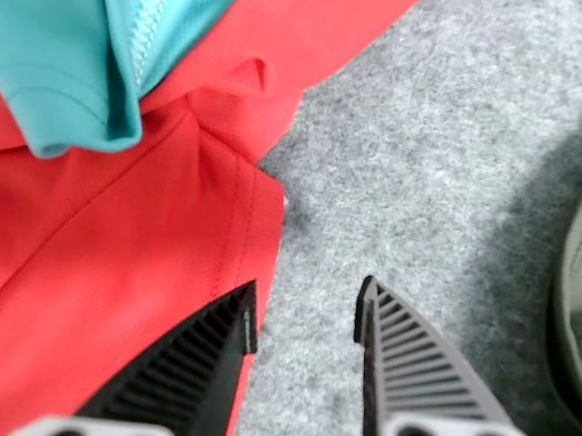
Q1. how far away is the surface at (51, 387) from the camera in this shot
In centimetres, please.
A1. 14

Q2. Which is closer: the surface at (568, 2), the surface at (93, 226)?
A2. surface at (93, 226)

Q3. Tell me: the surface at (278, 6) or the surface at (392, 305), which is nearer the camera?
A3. surface at (392, 305)

